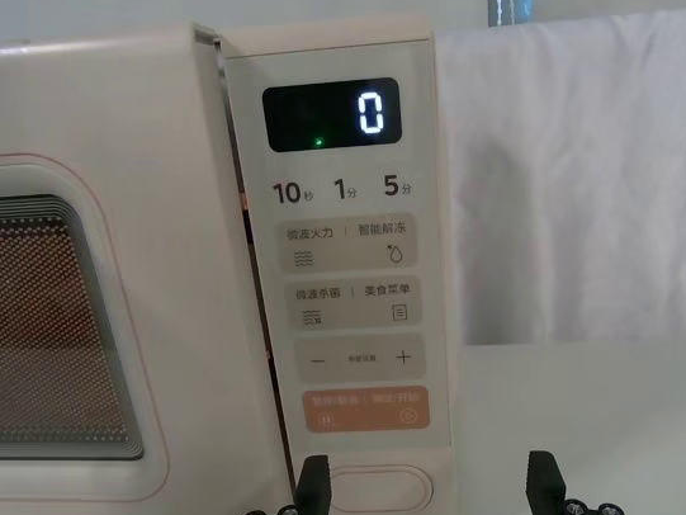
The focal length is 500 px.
So how far away from us is the large plain cream oval push-button at (378,488) in this picture in centimeters? Answer in a sentence.
It's roughly 25.0 centimeters from the lens.
How long does the orange rectangular key at (365,410) measure from end to end in centimeters? Answer in a sentence.
It measures roughly 5.9 centimeters.
